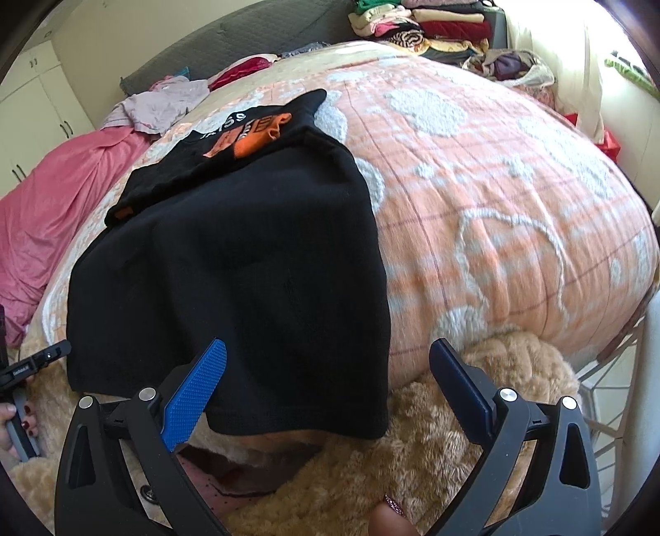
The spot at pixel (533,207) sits five inches from the camera.
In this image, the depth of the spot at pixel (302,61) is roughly thirty-four inches.
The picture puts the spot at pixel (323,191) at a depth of seven inches.
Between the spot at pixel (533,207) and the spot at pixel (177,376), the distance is nine inches.
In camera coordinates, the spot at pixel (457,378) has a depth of three inches.
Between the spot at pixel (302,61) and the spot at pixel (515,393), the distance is fifty-one inches.
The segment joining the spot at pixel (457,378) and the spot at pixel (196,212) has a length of eight inches.
